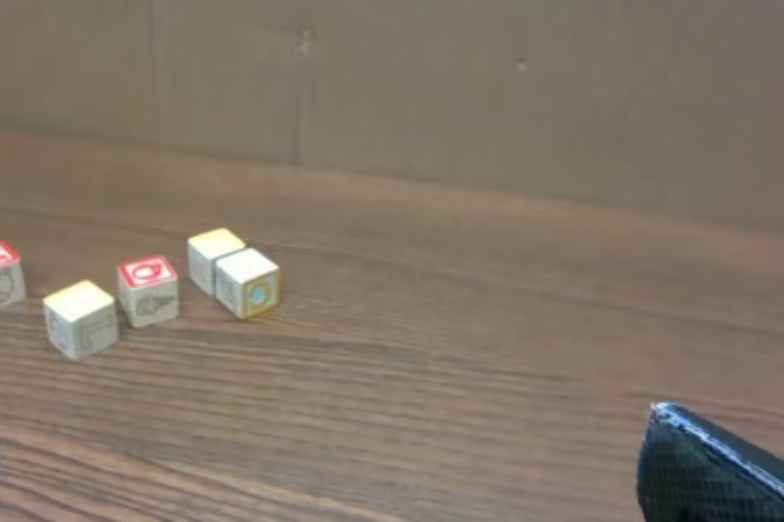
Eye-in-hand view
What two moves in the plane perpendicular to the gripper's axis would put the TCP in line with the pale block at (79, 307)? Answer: 136 millimeters to the left; 147 millimeters down
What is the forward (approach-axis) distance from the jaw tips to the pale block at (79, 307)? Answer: approx. 248 millimeters
